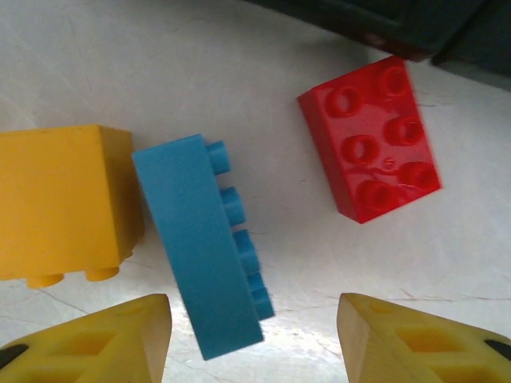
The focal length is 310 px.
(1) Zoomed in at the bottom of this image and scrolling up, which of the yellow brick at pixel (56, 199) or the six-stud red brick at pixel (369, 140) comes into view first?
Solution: The yellow brick
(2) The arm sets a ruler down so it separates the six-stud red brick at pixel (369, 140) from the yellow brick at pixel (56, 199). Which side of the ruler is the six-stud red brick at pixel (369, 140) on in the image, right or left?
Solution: Right
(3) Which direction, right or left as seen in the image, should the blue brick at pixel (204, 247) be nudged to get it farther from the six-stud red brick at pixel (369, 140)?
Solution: Left
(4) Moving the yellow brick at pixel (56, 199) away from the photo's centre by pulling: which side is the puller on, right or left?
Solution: Left
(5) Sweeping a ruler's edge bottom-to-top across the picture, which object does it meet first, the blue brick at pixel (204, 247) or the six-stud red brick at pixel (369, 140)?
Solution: The blue brick
